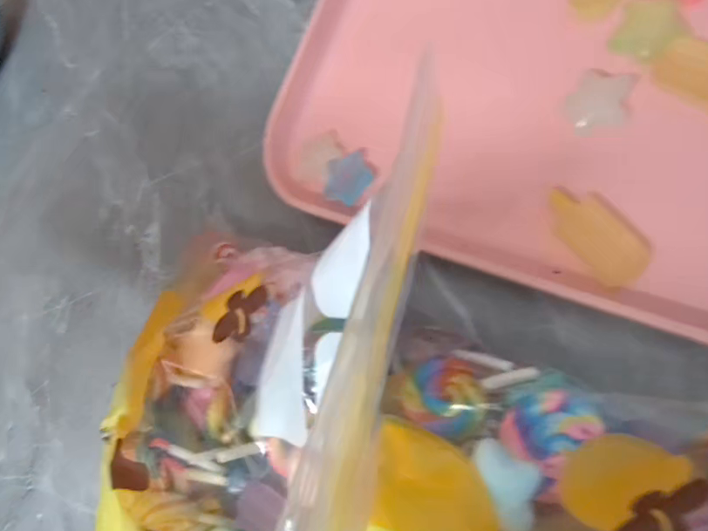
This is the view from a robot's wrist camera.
| nearer of point <99, 37> and point <573, 374> | Point <573, 374> |
| point <489, 78> camera depth | 230 mm |
| viewer distance to point <315, 183> | 249 mm |
| range to point <479, 330> | 203 mm |
